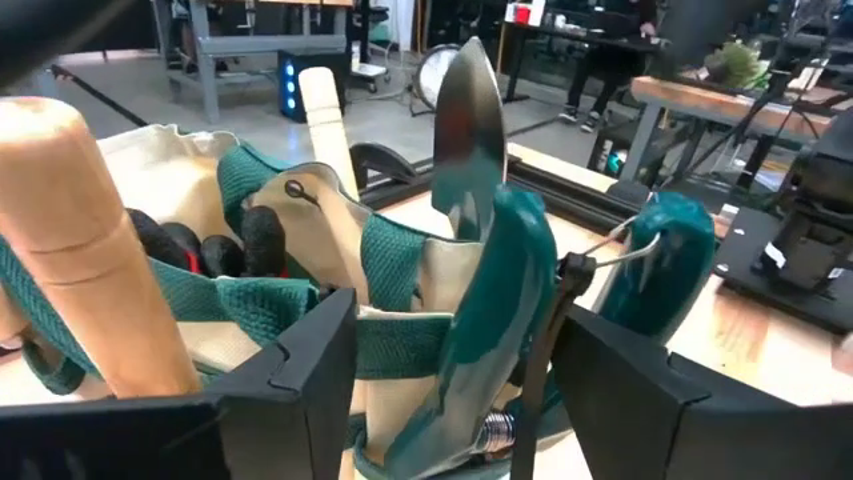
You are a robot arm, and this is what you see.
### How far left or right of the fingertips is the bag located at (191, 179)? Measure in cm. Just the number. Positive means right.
-12.1

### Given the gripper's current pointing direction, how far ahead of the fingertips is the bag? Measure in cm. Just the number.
10.0

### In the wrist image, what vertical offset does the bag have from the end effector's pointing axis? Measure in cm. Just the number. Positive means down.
-1.6

